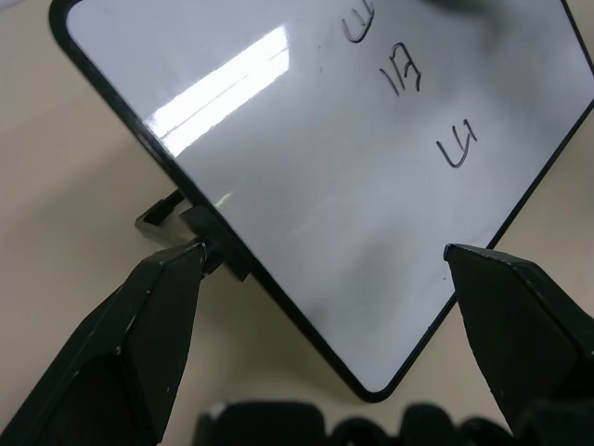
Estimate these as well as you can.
Quick one: the surface at [162, 159] nearer the lens than the surface at [411, 315]? Answer yes or no. Answer: Yes
Which is further off, the surface at [84, 43] or the surface at [325, 240]? Answer: surface at [325, 240]
Quick check: how far is the surface at [325, 240] from the surface at [336, 106] (metres)? Digits only. Answer: 0.054
